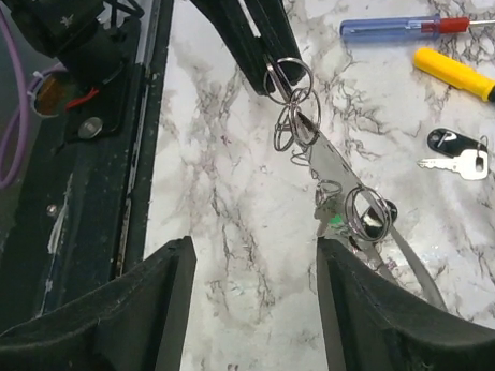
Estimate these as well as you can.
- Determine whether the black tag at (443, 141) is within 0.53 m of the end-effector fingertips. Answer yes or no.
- Yes
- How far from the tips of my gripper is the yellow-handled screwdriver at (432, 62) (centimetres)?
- Around 31.2 cm, I'd say.
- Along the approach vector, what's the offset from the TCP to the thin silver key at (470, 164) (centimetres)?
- That'd be 15.3 cm.
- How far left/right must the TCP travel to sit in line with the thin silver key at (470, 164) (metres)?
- It comes to 0.168 m right.
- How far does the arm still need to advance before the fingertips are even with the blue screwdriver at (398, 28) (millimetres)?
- Roughly 307 mm.
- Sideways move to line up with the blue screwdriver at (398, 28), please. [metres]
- From here, 0.134 m right.
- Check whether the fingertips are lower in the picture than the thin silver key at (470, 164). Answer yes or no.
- Yes.
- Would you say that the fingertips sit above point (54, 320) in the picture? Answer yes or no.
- Yes.
